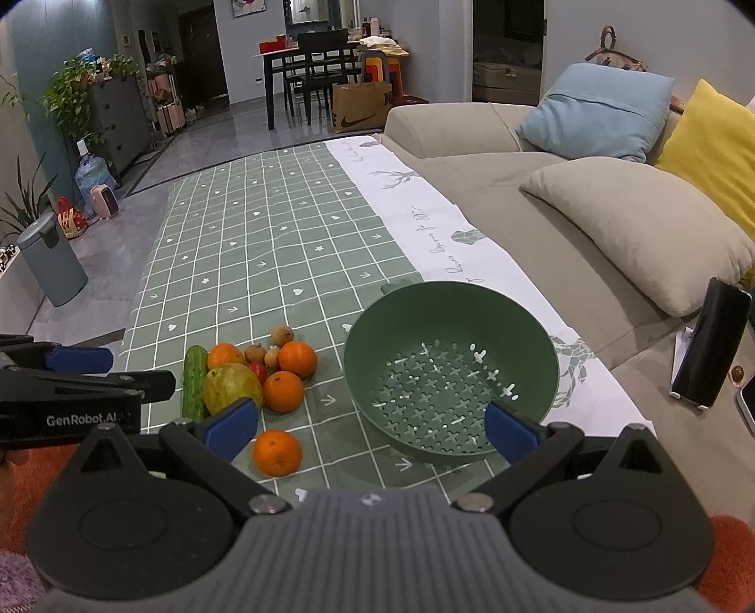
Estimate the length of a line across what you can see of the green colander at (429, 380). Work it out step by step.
Actual size: about 19.7 cm
Edges: (368, 421), (530, 313)
Size in the image = sqrt((530 - 368)^2 + (421 - 313)^2) = 195 px
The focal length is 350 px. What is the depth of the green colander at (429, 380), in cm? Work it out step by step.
Depth = focal length * actual size / size in the image = 350 * 19.7 / 195 = 35.4 cm
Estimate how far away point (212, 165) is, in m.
2.230
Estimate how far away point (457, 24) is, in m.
1.755
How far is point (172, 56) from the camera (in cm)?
368.0
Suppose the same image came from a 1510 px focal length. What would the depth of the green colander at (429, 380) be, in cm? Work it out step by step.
Depth = focal length * actual size / size in the image = 1510 * 19.7 / 195 = 152.5 cm
